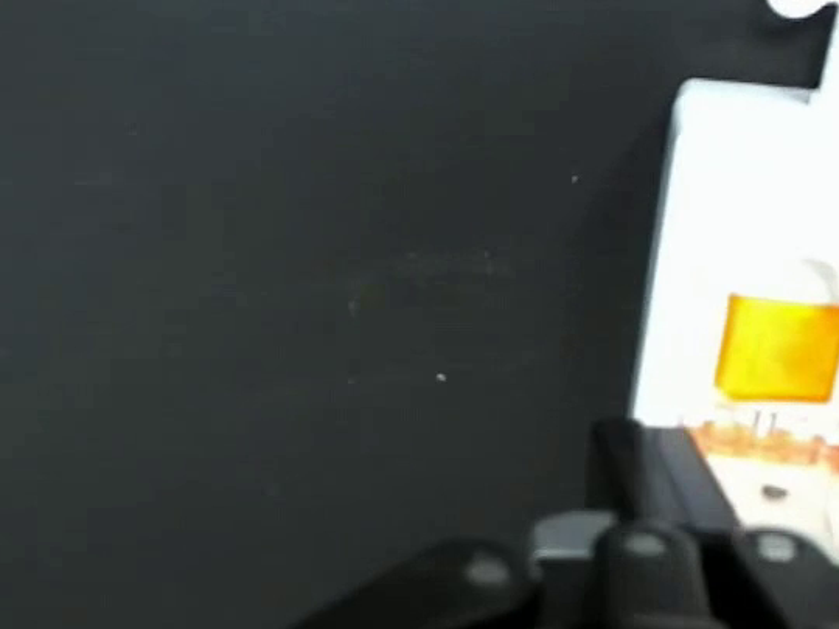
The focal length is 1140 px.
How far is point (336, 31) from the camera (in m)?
0.23
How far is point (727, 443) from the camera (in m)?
0.21
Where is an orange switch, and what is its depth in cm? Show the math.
Pixel: (783, 347)
Endpoints: (778, 401), (788, 302)
Size in pixels = √((788 − 778)² + (401 − 302)²) = 100 px
Actual size ≈ 1.9 cm
Distance = focal length × actual size / size in pixels = 1140 × 1.9 / 100 = 21.7 cm
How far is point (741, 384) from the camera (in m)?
0.21
